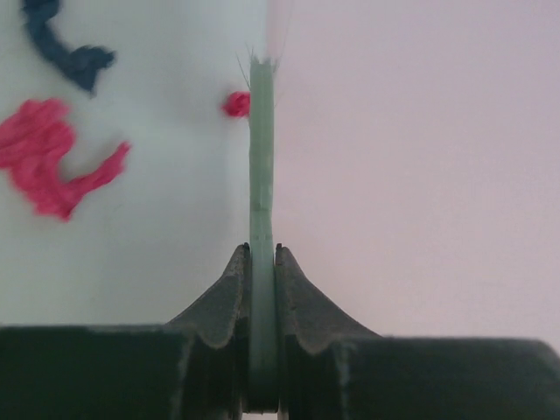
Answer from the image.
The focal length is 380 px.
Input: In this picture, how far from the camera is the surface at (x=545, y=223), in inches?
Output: 13.2 in or so.
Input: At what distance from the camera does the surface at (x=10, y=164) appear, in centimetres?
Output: It's roughly 20.5 cm from the lens.
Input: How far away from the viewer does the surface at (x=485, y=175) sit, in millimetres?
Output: Maybe 358 mm.
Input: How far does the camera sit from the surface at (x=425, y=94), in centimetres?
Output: The camera is 38.4 cm from the surface at (x=425, y=94).
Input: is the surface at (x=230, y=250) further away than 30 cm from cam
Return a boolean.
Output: True
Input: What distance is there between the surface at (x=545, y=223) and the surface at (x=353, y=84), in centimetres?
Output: About 23.0 cm, straight-line.
